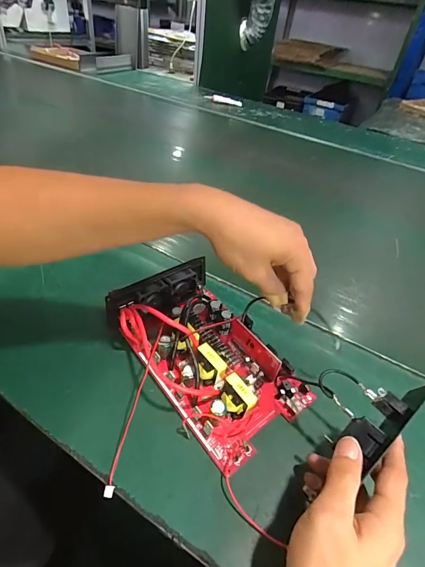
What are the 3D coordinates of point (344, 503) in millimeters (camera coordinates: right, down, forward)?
(85, 142, 218)

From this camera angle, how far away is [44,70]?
5.160ft

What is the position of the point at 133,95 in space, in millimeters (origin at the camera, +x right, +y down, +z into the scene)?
(-343, -815, 1441)

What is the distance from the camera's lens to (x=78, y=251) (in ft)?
0.98

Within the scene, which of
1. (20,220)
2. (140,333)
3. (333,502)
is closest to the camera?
(333,502)

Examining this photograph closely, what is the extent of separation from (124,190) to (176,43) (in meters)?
1.81

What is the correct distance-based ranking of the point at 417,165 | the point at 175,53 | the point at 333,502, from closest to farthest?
the point at 333,502 < the point at 417,165 < the point at 175,53

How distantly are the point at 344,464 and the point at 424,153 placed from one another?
1.19m

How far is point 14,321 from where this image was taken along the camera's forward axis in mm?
409

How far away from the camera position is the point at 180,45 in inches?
65.53

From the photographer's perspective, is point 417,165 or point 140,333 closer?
point 140,333

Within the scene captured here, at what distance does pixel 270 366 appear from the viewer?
37.2 cm

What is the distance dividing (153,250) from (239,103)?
40.05 inches

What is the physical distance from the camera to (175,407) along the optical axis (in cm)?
33.8

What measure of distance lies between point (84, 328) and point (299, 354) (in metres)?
0.26

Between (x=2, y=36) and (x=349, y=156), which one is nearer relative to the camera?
(x=349, y=156)

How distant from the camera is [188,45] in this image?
5.425 feet

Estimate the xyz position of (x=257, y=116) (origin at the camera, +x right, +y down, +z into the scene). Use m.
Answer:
(0.166, -0.617, 1.228)

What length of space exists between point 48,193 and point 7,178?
3.2cm

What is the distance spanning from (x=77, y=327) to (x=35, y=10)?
2.63 metres

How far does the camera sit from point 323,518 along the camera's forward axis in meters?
0.21

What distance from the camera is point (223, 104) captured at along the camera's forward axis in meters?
1.29

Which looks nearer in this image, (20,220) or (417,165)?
(20,220)
